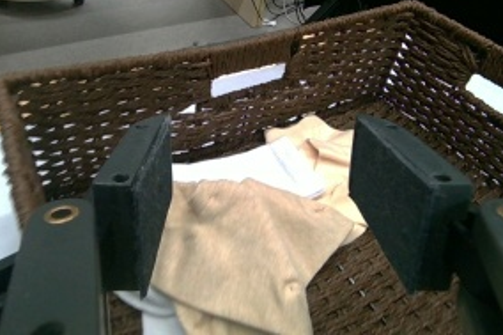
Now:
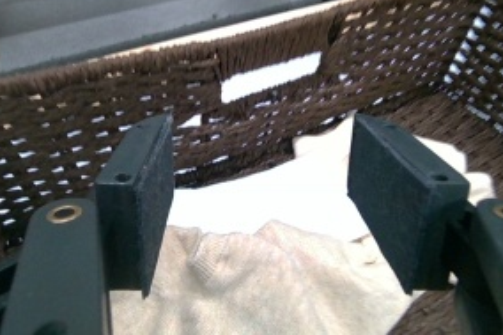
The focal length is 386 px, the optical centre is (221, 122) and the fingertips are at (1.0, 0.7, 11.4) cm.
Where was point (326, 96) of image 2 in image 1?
[290, 97]
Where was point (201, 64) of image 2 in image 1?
[197, 65]
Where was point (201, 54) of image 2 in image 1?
[198, 57]
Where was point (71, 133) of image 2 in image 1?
[102, 111]
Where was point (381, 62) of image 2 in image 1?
[331, 73]
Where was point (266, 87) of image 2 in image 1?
[244, 87]
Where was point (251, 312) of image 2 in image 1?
[233, 231]
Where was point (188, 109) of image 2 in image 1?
[187, 99]
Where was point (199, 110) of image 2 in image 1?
[194, 100]
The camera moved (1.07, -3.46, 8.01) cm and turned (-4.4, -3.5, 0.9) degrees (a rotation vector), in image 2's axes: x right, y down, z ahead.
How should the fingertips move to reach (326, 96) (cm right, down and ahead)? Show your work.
Same point in image 1: (290, 97)
Lens distortion: small
With the camera's turn undone = (290, 97) rotated by (4.4, 3.5, -0.9) degrees = (315, 65)
Shift in y = 65 - 96 = -31 px
Pixels from centre = 65 - 122 = -57 px
Depth = (focal length * move down - pixels from centre * move ahead) / shift = (386 * (-3.46) - (-57) * 8.01) / (-31) = (-1335.56 - (-456.57)) / (-31) = -878.99 / (-31) = 28.4 cm
Right of the camera = (x - centre x) * depth / focal length = (326 - 221) * 28.4 / 386 = 7.7 cm
Down from the camera = (y - centre y) * depth / focal length = (96 - 122) * 28.4 / 386 = -1.9 cm
From the fingertips = (right, down, depth) - fingertips = (7.7, -1.9, 28.4) - (1.0, 0.7, 11.4) = (6.7, -2.6, 17.0) cm
Between the fingers? no
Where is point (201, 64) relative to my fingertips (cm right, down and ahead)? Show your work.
Same point in image 1: (197, 65)
Lens distortion: small
With the camera's turn undone = (197, 65) rotated by (4.4, 3.5, -0.9) degrees = (219, 35)
Shift in y = 35 - 64 = -29 px
Pixels from centre = 35 - 122 = -87 px
Depth = (focal length * move down - pixels from centre * move ahead) / shift = (386 * (-3.46) - (-87) * 8.01) / (-29) = (-1335.56 - (-696.87)) / (-29) = -638.69 / (-29) = 22.0 cm
Right of the camera = (x - centre x) * depth / focal length = (201 - 221) * 22.0 / 386 = -1.1 cm
Down from the camera = (y - centre y) * depth / focal length = (64 - 122) * 22.0 / 386 = -3.3 cm
From the fingertips = (right, down, depth) - fingertips = (-1.1, -3.3, 22.0) - (1.0, 0.7, 11.4) = (-2.1, -4.0, 10.6) cm
Between the fingers? no
